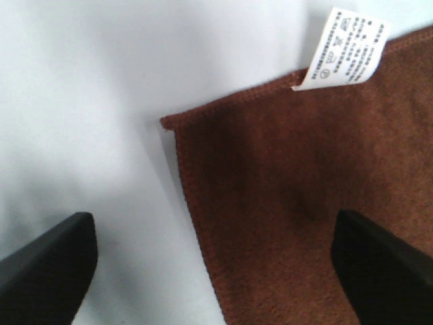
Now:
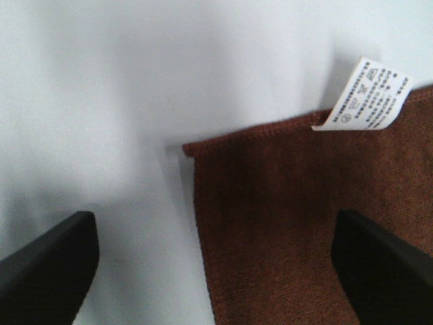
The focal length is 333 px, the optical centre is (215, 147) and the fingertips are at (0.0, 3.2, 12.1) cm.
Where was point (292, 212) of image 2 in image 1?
[282, 176]
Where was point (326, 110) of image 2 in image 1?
[304, 69]
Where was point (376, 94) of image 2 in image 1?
[352, 45]
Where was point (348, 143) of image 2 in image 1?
[331, 100]
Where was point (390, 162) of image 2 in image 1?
[377, 115]
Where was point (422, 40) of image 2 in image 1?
out of view
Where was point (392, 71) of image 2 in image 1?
[366, 19]
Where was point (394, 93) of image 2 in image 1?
[371, 42]
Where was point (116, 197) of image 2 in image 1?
[111, 190]
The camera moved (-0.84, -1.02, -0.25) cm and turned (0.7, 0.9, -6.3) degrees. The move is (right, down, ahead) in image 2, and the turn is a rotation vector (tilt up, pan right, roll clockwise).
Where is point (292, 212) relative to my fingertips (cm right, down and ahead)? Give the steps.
Match in image 1: (282, 176)
Lens distortion: small
Corrected for the turn = (282, 176) rotated by (-0.7, -0.9, 6.3) degrees = (273, 187)
Parallax in y = 187 − 212 = -25 px
Pixels from centre = 187 − 147 = 40 px
Depth = (focal length × move down − pixels from centre × move ahead) / parallax = (333 × (-1.02) − 40 × (-0.25)) / (-25) = (-339.66 − (-10)) / (-25) = -329.66 / (-25) = 13.2 cm
Right of the camera = (x − centre x) × depth / focal length = (292 − 215) × 13.2 / 333 = 3.1 cm
Down from the camera = (y − centre y) × depth / focal length = (212 − 147) × 13.2 / 333 = 2.6 cm
Offset = (right, down, depth) − fingertips = (3.1, 2.6, 13.2) − (0.0, 3.2, 12.1) = (3.1, -0.6, 1.1) cm
Between the fingers? maybe
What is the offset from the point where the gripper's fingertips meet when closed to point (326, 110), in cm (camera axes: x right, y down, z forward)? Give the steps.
Match in image 1: (304, 69)
Lens distortion: small
Corrected for the turn = (304, 69) rotated by (-0.7, -0.9, 6.3) degrees = (306, 83)
Parallax in y = 83 − 110 = -27 px
Pixels from centre = 83 − 147 = -64 px
Depth = (focal length × move down − pixels from centre × move ahead) / parallax = (333 × (-1.02) − (-64) × (-0.25)) / (-27) = (-339.66 − 16) / (-27) = -355.66 / (-27) = 13.2 cm
Right of the camera = (x − centre x) × depth / focal length = (326 − 215) × 13.2 / 333 = 4.4 cm
Down from the camera = (y − centre y) × depth / focal length = (110 − 147) × 13.2 / 333 = -1.5 cm
Offset = (right, down, depth) − fingertips = (4.4, -1.5, 13.2) − (0.0, 3.2, 12.1) = (4.4, -4.7, 1.1) cm
Between the fingers? no
